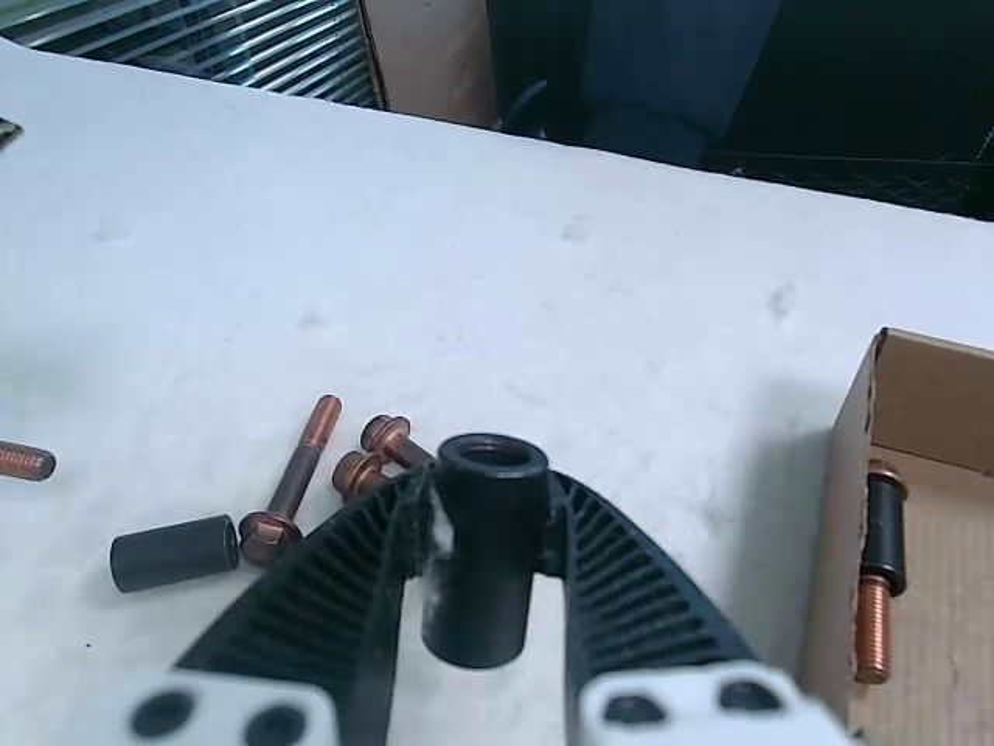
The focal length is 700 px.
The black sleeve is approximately 2 cm in width.
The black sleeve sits 12 cm from the camera.
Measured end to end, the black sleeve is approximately 4 cm.
